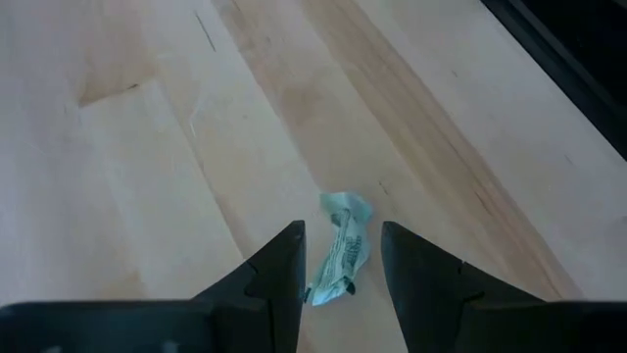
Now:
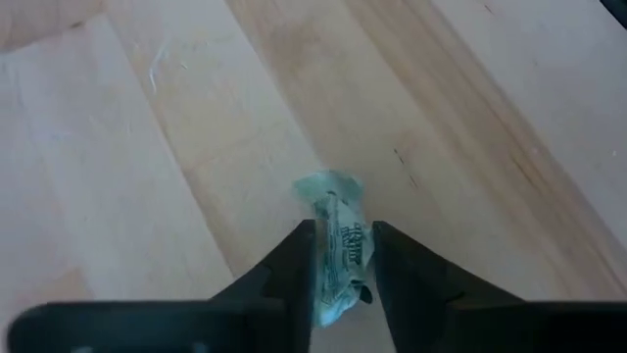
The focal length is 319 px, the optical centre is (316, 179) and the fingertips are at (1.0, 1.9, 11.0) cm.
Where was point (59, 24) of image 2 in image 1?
[121, 85]
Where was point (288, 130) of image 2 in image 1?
[296, 167]
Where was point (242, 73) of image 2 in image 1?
[261, 123]
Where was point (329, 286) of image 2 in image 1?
[326, 277]
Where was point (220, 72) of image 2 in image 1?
[244, 123]
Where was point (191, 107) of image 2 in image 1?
[222, 149]
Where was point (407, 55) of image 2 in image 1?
[390, 110]
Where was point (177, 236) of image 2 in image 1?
[211, 248]
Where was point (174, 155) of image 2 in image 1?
[209, 186]
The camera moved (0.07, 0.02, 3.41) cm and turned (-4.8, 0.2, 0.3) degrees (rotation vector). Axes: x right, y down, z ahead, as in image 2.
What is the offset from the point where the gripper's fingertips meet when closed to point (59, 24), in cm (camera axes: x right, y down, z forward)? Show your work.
In image 1: (121, 85)
Lens distortion: small
Without the rotation = (121, 85) rotated by (4.8, -0.2, -0.3) degrees = (113, 56)
Parallax in x = 113 − 59 = 54 px
Pixels from centre = 113 − 316 = -203 px
Depth = (focal length × move right − pixels from centre × move ahead) ÷ parallax = (319 × 0.07 − (-203) × 3.41) ÷ 54 = (22.33 − (-692.23)) ÷ 54 = 714.56 ÷ 54 = 13.2 cm
Right of the camera ≈ -10.8 cm
Down from the camera ≈ -6.5 cm
From the fingertips = (right, down, depth) − fingertips = (-10.8, -6.5, 13.2) − (1.0, 1.9, 11.0) = (-11.8, -8.4, 2.2) cm
If I closed now, would that point be between the fingertips? no
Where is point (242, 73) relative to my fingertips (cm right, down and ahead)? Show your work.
In image 1: (261, 123)
Lens distortion: small
Without the rotation = (261, 123) rotated by (4.8, -0.2, -0.3) degrees = (258, 95)
Parallax in y = 95 − 73 = 22 px
Pixels from centre = 95 − 179 = -84 px
Depth = (focal length × move down − pixels from centre × move ahead) ÷ parallax = (319 × 0.02 − (-84) × 3.41) ÷ 22 = (6.38 − (-286.44)) ÷ 22 = 292.82 ÷ 22 = 13.3 cm
Right of the camera = (x − centre x) × depth ÷ focal length = (242 − 316) × 13.3 ÷ 319 = -3.1 cm
Down from the camera = (y − centre y) × depth ÷ focal length = (73 − 179) × 13.3 ÷ 319 = -4.4 cm
From the fingertips = (right, down, depth) − fingertips = (-3.1, -4.4, 13.3) − (1.0, 1.9, 11.0) = (-4.1, -6.3, 2.3) cm
If I closed now, would that point be between the fingertips? no
